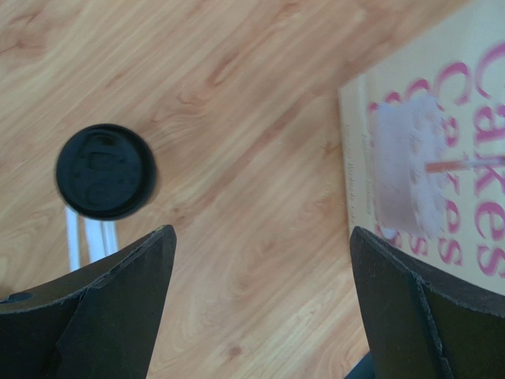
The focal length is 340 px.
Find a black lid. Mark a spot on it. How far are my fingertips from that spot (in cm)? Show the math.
Where the fingertips would meet: pixel (262, 236), depth ≈ 14.9 cm
Black lid: pixel (105, 166), depth ≈ 30.0 cm
Forward = object depth − fingertip depth = 30.0 − 14.9 = 15.1 cm
Right of the fingertips ≈ -13.9 cm
Down from the fingertips ≈ -4.2 cm
Distance = √(forward² + right² + down²) = √(15.1² + (-13.9)² + (-4.2)²) = 20.9 cm
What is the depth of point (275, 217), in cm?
40.9
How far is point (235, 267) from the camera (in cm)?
40.2
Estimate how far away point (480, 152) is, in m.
0.21
